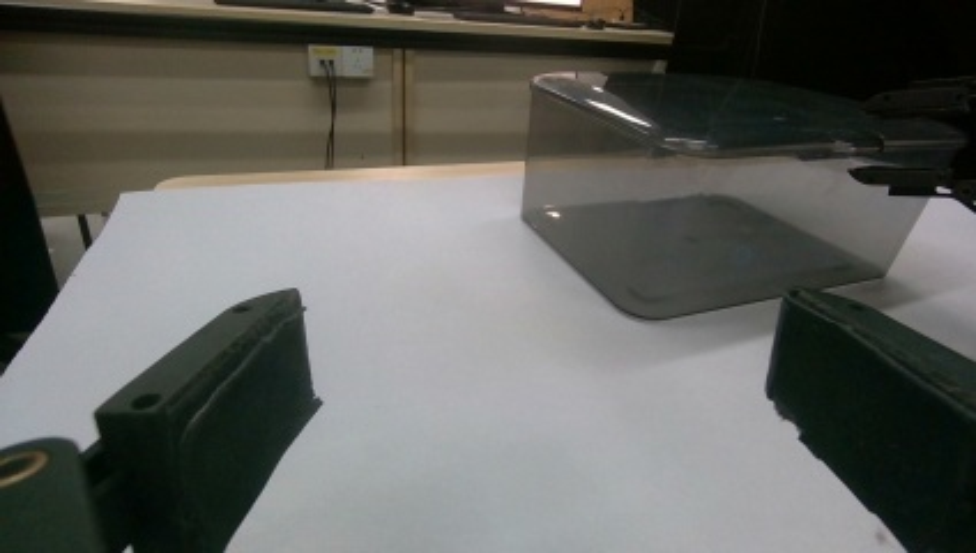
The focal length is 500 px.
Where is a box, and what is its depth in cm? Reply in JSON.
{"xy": [696, 201], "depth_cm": 24.2}
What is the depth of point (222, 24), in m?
1.183
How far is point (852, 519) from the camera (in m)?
0.178
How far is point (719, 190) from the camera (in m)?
0.243
